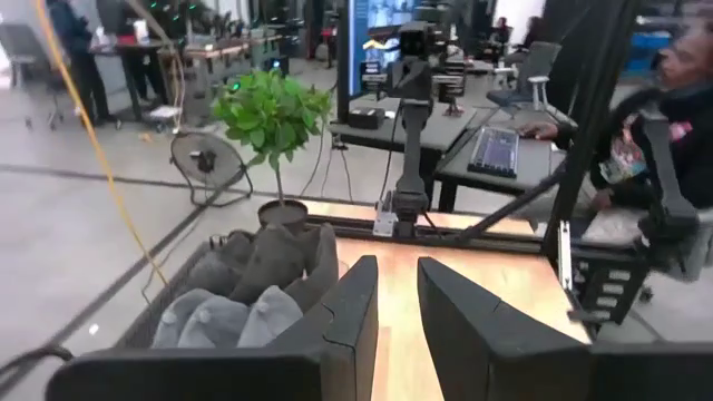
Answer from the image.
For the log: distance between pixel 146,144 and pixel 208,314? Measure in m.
4.11 meters
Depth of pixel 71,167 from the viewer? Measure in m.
3.27 meters
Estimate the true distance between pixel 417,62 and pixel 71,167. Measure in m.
3.83 meters
